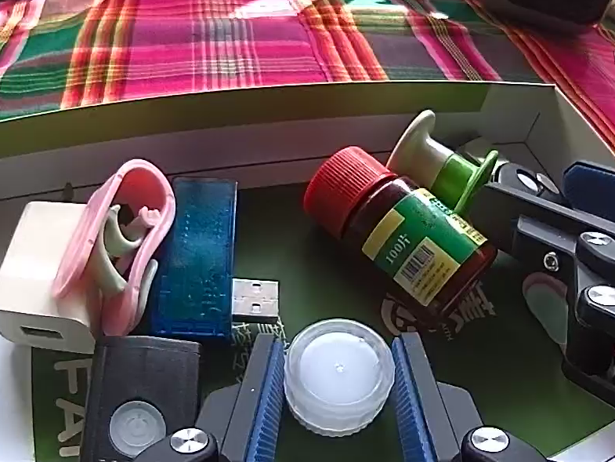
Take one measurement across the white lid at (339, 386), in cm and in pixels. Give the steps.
Physical size ≈ 3.0 cm
Opposite edges: (339, 318), (339, 437)
Apparent size = 437 − 318 = 119 px
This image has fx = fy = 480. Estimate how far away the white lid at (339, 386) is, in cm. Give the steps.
Depth = focal length × physical size ÷ apparent size = 480 × 3.0 ÷ 119 = 12.1 cm
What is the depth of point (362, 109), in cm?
17.2
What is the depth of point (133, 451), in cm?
8.8
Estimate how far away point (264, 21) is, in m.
0.259
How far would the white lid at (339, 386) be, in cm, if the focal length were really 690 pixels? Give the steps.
Depth = focal length × physical size ÷ apparent size = 690 × 3.0 ÷ 119 = 17.4 cm
